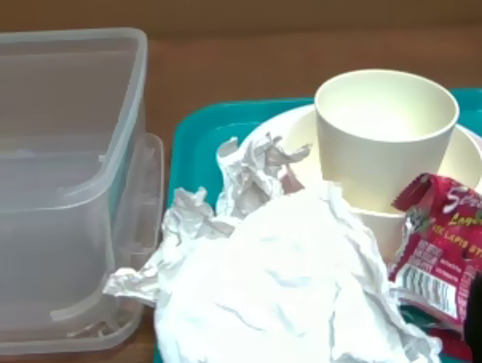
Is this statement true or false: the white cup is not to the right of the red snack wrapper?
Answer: True
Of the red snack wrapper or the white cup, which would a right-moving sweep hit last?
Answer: The red snack wrapper
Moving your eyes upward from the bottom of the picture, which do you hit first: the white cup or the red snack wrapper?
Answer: The red snack wrapper
